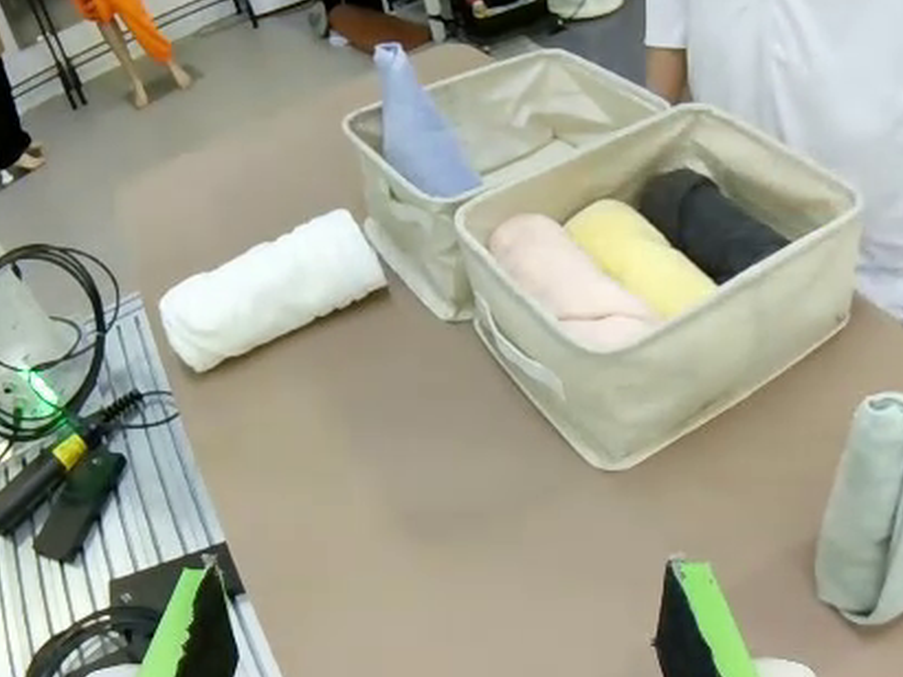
Measured against the yellow roll near [611, 231], does the white roll near [317, 269] sit left or right in the frame?
Left.
Is the white roll near [317, 269] narrow enough for a 6 cm grip? Answer yes or no.
No.
